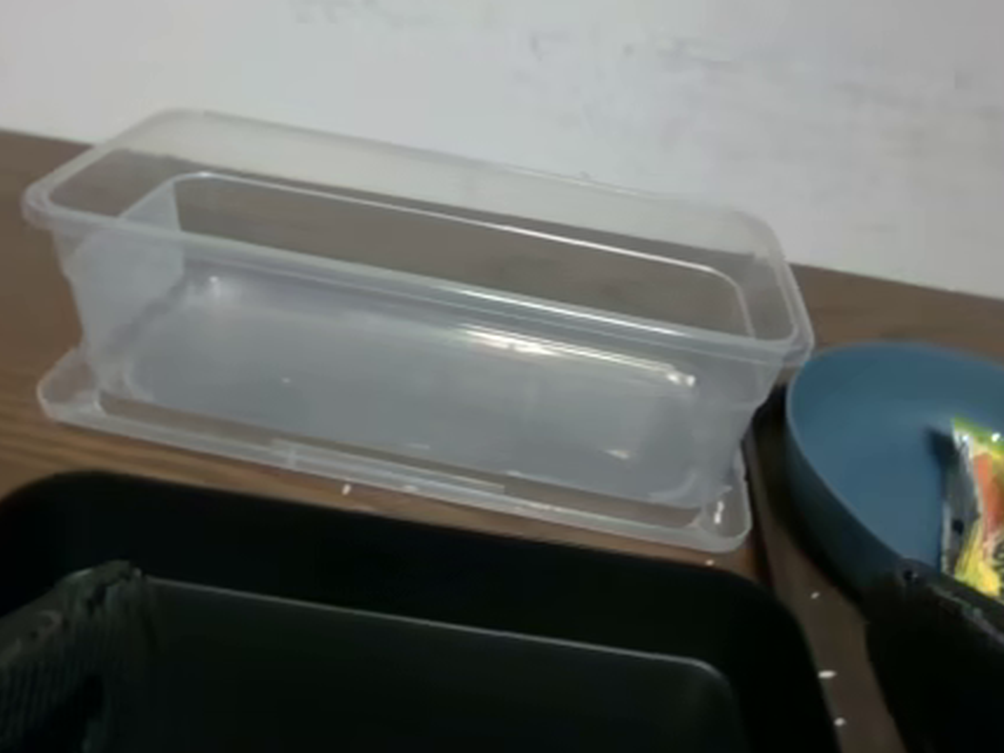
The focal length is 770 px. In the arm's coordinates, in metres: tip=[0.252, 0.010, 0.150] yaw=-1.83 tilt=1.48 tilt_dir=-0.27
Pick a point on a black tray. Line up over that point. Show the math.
Black tray: at (465, 641)
Where the gripper would land: below the image
Error right in the image ≈ 0.010 m
Error up in the image ≈ 0.112 m
Image right, in the arm's axes = (cos(yaw), sin(yaw)) = (cos(-1.83), sin(-1.83)) = (-0.256, -0.967)
Image up, in the arm's axes = (-sin(yaw), cos(yaw)) = (0.967, -0.256)
Move = error right * image right + error up * image up = 0.010 * (-0.256, -0.967) + 0.112 * (0.967, -0.256) = (0.106, -0.038) m
Goal = tip + move = (0.252, 0.010) + (0.106, -0.038) = (0.358, -0.028) m
Length of the move = sqrt(0.106^2 + (-0.038)^2) = 0.113 m
Lined up already (within 0.02 m)? 0.113 >= 0.02, so no
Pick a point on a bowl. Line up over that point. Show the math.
Bowl: at (876, 399)
Where the gripper would land: below the image
Error right in the image ≈ 0.220 m
Error up in the image ≈ 0.268 m
Image right, in the arm's axes = (cos(yaw), sin(yaw)) = (cos(-1.83), sin(-1.83)) = (-0.256, -0.967)
Image up, in the arm's axes = (-sin(yaw), cos(yaw)) = (0.967, -0.256)
Move = error right * image right + error up * image up = 0.220 * (-0.256, -0.967) + 0.268 * (0.967, -0.256) = (0.203, -0.281) m
Goal = tip + move = (0.252, 0.010) + (0.203, -0.281) = (0.455, -0.271) m
Length of the move = sqrt(0.203^2 + (-0.281)^2) = 0.347 m
Lined up already (within 0.02 m)? 0.347 >= 0.02, so no
